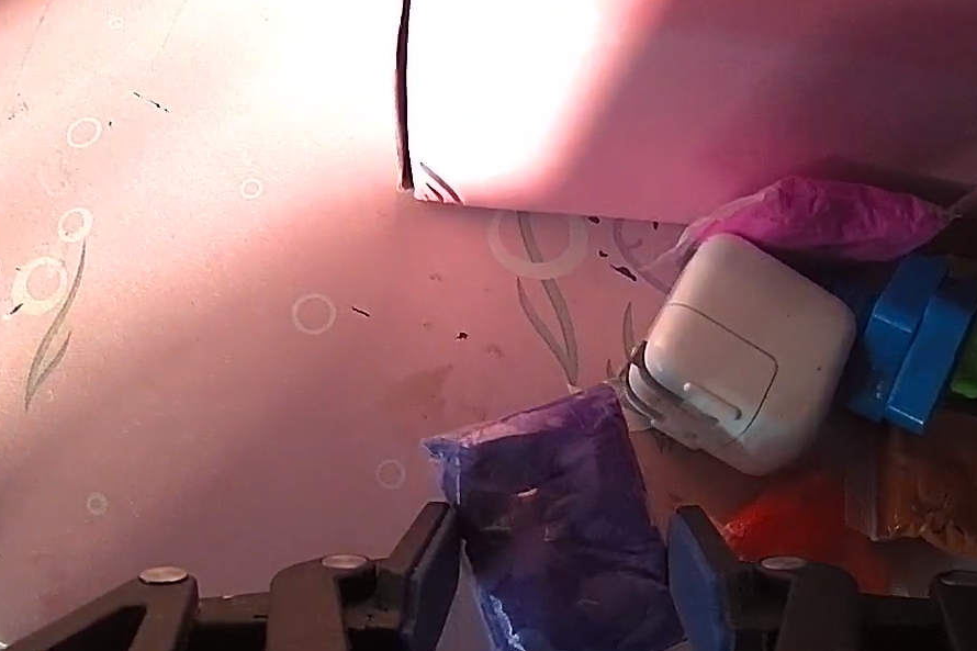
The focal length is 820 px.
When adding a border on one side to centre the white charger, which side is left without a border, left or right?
Left.
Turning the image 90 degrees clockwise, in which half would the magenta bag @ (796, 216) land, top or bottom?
Bottom.
